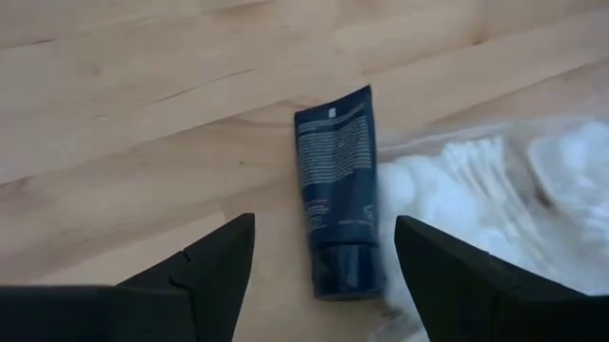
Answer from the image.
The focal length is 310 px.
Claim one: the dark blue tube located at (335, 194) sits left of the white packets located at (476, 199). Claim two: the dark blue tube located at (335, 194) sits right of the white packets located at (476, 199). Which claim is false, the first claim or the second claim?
The second claim.
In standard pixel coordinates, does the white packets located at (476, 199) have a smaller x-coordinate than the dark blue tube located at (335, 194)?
No.
